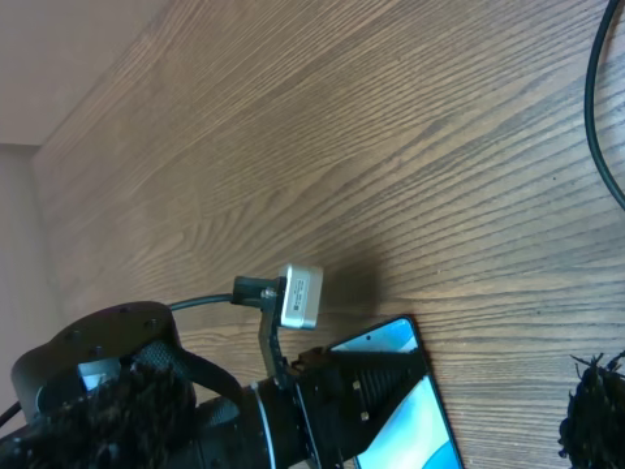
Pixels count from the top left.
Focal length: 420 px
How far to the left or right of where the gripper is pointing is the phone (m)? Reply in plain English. Laterally, the phone lies away from the gripper tips by 0.026 m to the right.
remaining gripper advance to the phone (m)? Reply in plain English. To be level with the phone, the gripper must still advance 0.146 m.
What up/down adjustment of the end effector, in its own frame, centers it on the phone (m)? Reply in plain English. Aligning the fingers with the phone, as seen in the wrist camera, takes a vertical move of 0.200 m down.
